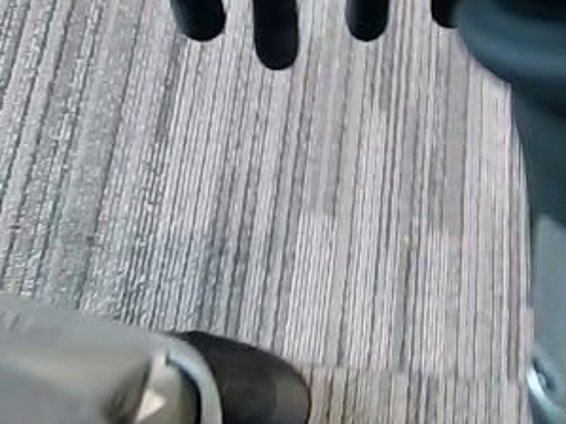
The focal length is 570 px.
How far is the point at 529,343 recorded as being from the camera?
0.455 m

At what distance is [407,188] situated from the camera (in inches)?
18.00

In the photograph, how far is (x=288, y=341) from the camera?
422 millimetres

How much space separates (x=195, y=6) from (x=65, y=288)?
0.945 ft

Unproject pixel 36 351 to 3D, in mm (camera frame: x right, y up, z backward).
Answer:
(-50, -28, -127)

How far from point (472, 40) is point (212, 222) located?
37.8 centimetres

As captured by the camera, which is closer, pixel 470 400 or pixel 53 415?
pixel 53 415

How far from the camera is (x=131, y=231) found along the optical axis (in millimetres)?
418

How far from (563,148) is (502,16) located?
14 mm

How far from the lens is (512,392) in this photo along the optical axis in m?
0.446

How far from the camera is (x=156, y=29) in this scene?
0.447m

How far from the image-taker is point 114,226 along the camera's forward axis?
41.7 cm

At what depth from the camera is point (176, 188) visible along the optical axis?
428mm

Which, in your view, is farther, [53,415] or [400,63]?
[400,63]

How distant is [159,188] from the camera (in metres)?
0.426

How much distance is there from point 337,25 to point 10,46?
25.1 cm

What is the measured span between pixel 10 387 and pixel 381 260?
35.1 cm

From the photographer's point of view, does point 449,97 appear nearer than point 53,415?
No

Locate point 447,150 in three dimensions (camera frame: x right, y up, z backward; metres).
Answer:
(0.140, 0.053, -0.470)

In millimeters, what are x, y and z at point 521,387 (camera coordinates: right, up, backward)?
(188, -137, -448)

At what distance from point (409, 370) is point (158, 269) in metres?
0.200
